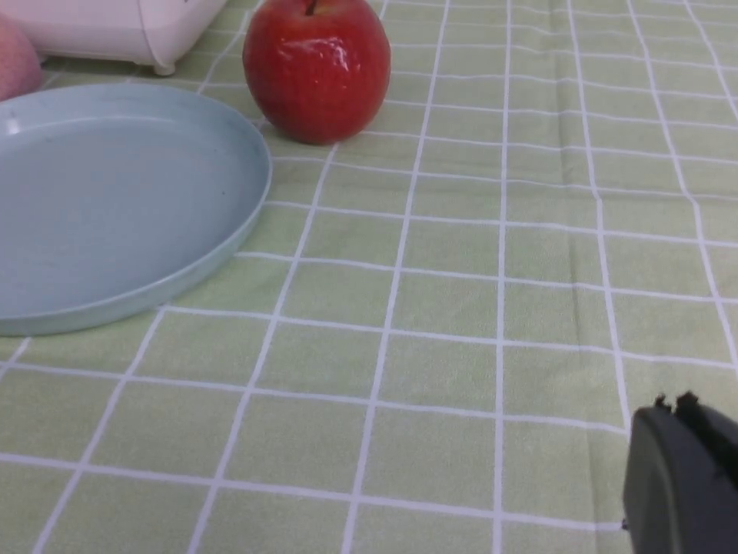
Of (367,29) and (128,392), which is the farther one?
(367,29)

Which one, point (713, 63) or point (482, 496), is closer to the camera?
point (482, 496)

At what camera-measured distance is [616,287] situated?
0.307 m

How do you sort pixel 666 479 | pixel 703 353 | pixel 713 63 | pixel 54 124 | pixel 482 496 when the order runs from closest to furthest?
pixel 666 479
pixel 482 496
pixel 703 353
pixel 54 124
pixel 713 63

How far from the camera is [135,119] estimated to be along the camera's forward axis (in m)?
0.407

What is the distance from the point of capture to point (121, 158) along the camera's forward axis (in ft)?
1.258

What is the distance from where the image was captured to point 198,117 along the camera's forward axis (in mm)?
397

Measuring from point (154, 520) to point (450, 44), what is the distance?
1.253 ft

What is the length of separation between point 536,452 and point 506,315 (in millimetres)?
69

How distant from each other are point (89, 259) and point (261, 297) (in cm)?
8.3

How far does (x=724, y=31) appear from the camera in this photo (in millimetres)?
509

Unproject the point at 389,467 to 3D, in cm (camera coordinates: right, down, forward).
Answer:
(0.7, 6.6, 24.1)

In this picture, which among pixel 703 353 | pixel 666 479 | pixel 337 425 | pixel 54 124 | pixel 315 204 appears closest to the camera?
pixel 666 479

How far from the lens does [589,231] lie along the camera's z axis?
33.6 centimetres

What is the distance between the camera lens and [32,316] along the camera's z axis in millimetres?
279

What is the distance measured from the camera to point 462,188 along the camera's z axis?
1.197 ft

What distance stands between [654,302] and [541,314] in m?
0.051

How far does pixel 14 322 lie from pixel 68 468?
7.0 centimetres

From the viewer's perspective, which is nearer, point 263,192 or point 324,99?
point 263,192

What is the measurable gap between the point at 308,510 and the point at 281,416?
0.132 feet

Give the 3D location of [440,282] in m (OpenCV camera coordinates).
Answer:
(0.032, 0.002, 0.312)

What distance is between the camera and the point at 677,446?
0.305 ft

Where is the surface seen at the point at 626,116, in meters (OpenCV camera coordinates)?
(0.156, -0.097, 0.419)
